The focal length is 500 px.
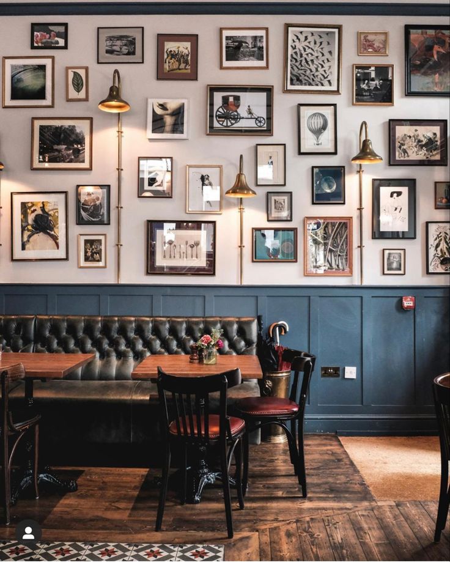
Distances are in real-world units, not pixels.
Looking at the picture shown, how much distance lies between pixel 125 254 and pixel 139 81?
182cm

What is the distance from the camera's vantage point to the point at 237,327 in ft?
16.4

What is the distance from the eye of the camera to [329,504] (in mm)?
3398

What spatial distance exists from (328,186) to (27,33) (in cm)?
359

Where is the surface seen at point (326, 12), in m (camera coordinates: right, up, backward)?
(1.07, 2.81, -5.23)

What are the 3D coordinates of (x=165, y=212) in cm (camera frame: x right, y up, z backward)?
(-63, 72, -526)

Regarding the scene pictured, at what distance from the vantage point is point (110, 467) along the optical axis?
4.17 m

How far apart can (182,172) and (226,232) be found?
78 cm

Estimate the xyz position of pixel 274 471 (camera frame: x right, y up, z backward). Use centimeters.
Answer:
(40, -152, -401)

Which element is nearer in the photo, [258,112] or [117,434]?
[117,434]

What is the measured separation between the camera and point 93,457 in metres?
4.23

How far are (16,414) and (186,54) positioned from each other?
3888mm

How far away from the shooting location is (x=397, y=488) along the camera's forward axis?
3.71m

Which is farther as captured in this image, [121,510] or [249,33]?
[249,33]

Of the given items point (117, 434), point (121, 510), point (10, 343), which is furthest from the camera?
point (10, 343)

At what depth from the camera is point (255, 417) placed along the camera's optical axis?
3.62 metres

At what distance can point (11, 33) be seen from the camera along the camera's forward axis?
5.32 m

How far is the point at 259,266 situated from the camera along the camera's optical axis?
17.2ft

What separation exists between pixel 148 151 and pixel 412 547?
4.21m

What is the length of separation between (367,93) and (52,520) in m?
4.83

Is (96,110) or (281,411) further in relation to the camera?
(96,110)

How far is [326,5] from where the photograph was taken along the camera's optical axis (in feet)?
17.1

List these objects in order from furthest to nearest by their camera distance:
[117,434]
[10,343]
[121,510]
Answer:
[10,343] > [117,434] > [121,510]
